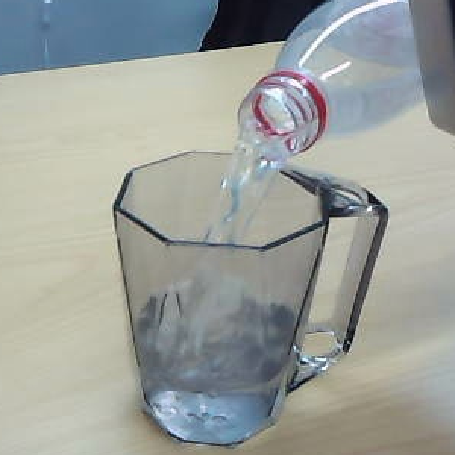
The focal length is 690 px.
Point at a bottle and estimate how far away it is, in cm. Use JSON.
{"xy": [348, 69], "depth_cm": 26.7}
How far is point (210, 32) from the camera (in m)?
1.736
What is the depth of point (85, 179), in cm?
50.1
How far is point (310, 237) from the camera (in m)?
0.234
